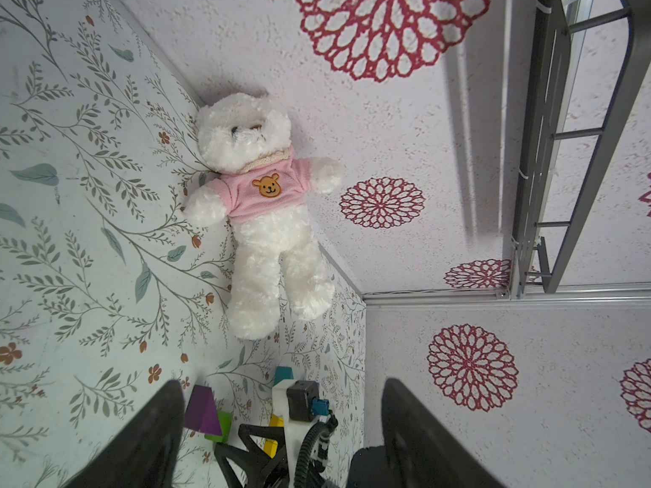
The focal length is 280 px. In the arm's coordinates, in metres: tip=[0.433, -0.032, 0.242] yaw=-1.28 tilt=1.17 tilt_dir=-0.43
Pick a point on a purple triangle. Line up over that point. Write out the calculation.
Purple triangle: pixel (201, 420)
Where the gripper would land: (287, 392)
Gap right in the picture ≈ 0.158 m (measured in the arm's xy plane; from this camera angle, the point appears left of the landing spot)
Gap up in the picture ≈ -0.072 m
Picture right, in the arm's axes = (cos(yaw), sin(yaw)) = (cos(-1.28), sin(-1.28)) = (0.287, -0.958)
Picture up, in the arm's axes = (-sin(yaw), cos(yaw)) = (0.958, 0.287)
Move = gap right × picture right + gap up × picture up = 0.158 × (0.287, -0.958) + (-0.072) × (0.958, 0.287) = (-0.024, -0.172) m
New position = tip + move = (0.433, -0.032) + (-0.024, -0.172) = (0.409, -0.204) m
Distance to move = √((-0.024)² + (-0.172)²) = 0.174 m
Lined up to begin with (within 0.02 m)? 0.174 ≥ 0.02, so no
